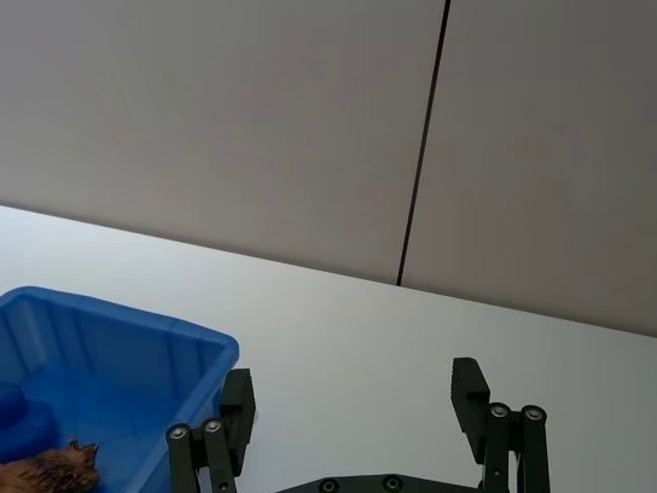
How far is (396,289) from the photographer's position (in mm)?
492

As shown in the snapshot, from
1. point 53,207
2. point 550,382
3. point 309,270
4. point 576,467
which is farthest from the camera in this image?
point 53,207

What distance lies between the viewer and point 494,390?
38.8 cm

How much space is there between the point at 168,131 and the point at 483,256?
34.8cm

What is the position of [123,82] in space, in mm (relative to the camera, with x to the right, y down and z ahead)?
(-205, -164, 483)

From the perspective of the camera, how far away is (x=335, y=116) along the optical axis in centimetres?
45.1

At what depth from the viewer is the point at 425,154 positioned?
445mm

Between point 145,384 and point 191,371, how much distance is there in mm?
49

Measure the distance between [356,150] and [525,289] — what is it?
8.78 inches

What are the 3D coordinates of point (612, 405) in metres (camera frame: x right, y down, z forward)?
(0.236, 0.132, 0.384)

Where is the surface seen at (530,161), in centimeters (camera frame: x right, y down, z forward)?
(18.0, -7.6, 42.1)

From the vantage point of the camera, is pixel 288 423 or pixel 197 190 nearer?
pixel 288 423

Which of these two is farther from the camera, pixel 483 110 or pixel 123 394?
pixel 483 110

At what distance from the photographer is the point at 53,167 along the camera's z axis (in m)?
0.547

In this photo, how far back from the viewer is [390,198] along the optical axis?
1.562 feet

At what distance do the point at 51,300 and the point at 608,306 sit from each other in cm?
49.1

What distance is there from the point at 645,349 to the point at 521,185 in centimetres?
20.0

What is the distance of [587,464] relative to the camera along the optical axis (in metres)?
0.335

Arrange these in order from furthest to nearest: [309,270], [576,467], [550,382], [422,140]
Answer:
[309,270]
[422,140]
[550,382]
[576,467]

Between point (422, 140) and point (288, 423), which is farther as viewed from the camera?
point (422, 140)

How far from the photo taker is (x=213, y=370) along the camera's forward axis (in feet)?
0.953

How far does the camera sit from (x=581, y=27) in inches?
14.28

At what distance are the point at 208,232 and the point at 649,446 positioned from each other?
460mm
